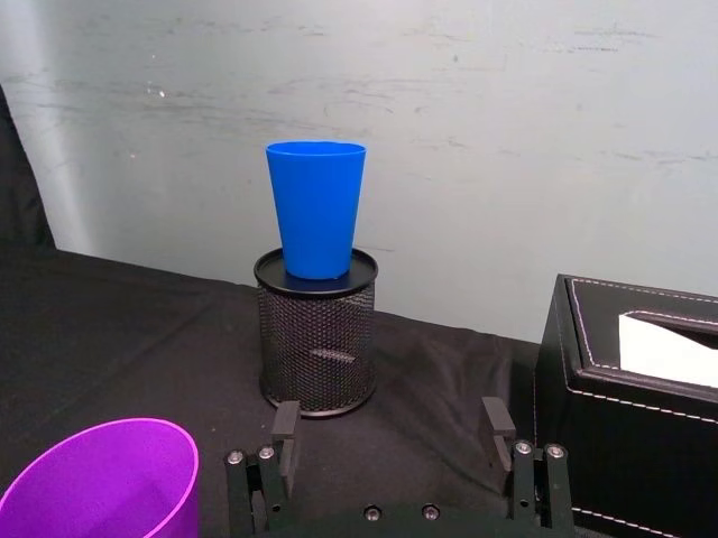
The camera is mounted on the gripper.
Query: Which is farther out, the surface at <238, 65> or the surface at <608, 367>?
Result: the surface at <238, 65>
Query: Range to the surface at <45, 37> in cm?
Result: 78.9 centimeters
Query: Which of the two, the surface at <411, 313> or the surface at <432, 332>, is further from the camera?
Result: the surface at <411, 313>
